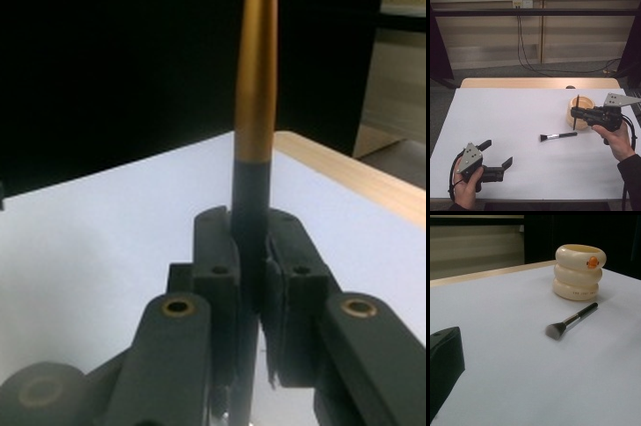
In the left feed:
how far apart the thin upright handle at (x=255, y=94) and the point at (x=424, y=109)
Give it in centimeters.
166.2 cm
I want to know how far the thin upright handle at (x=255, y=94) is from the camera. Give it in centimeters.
7.9 cm
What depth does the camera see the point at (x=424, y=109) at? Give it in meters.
1.512 m
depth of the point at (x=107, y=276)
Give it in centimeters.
39.1 cm
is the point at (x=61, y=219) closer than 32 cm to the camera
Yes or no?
no
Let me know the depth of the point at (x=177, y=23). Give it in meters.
0.887 m
